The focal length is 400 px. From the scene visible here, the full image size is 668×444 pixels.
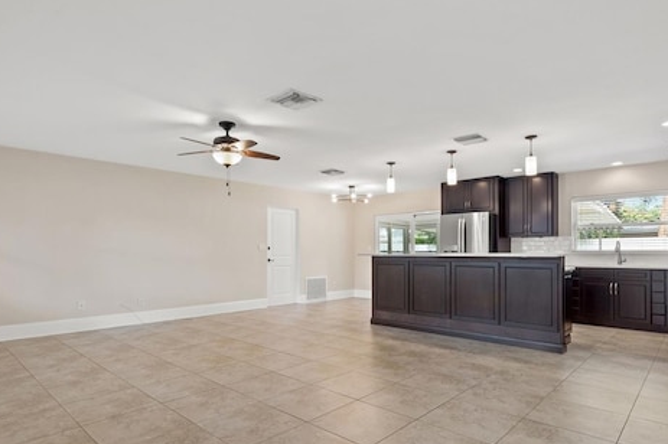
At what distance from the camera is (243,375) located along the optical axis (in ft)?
12.1

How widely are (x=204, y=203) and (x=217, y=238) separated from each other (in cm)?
67

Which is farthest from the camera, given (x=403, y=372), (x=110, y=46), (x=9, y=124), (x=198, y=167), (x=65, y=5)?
(x=198, y=167)

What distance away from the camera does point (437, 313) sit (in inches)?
212

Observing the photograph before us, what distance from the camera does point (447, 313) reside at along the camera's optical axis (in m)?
5.30

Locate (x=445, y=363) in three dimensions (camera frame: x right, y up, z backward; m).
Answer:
(1.12, -1.44, -3.95)

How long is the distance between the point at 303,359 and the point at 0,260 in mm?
4160

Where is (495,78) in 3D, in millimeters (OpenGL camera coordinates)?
(1300, 1142, -3284)

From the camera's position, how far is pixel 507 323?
15.6 feet

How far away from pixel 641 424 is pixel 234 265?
21.4ft

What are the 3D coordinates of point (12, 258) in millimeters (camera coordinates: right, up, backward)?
(-4140, -492, -5342)

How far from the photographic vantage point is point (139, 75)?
3.32 metres

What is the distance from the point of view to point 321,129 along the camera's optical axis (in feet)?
15.2

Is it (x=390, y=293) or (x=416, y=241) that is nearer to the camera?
(x=390, y=293)

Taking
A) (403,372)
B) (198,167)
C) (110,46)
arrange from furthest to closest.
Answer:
(198,167)
(403,372)
(110,46)

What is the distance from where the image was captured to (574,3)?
233cm

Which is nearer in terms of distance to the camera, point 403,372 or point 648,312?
point 403,372

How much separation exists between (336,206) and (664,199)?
20.6ft

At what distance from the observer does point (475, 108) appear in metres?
3.95

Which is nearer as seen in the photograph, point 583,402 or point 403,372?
point 583,402

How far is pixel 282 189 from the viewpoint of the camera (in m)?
8.65

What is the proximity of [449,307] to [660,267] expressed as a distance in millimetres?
3034

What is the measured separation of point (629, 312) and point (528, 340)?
2197 mm
